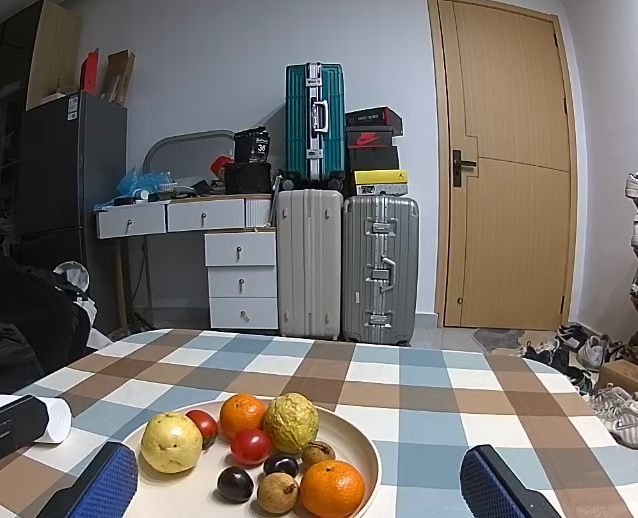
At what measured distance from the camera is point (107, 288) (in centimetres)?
221.3

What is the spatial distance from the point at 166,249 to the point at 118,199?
47.5 cm

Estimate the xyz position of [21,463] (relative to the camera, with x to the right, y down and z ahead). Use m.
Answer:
(-0.282, 0.176, 0.251)

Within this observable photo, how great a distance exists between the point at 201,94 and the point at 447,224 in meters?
1.823

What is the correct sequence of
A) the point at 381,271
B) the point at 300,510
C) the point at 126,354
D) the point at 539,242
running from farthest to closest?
1. the point at 539,242
2. the point at 381,271
3. the point at 126,354
4. the point at 300,510

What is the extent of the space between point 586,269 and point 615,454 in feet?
8.138

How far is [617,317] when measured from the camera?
70.66 inches

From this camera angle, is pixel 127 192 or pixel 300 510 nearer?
pixel 300 510

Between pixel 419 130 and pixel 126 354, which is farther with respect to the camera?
pixel 419 130

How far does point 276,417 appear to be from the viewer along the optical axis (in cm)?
30.7

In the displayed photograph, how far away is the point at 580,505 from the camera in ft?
0.721

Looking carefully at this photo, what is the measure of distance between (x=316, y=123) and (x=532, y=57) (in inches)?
69.19

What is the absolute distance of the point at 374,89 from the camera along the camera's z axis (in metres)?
2.370

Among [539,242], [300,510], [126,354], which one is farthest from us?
[539,242]

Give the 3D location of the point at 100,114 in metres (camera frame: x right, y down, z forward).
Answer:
(-1.355, -1.002, 2.122)

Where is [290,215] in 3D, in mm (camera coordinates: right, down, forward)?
(-141, -218, 1964)

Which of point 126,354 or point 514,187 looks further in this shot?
point 514,187

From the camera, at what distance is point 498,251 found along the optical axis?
243.9 cm

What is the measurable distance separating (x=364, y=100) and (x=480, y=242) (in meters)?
1.177

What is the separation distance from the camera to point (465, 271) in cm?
247.4

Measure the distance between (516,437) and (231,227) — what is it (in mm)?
1827

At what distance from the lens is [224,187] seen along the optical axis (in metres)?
2.181

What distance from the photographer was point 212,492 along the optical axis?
0.258m
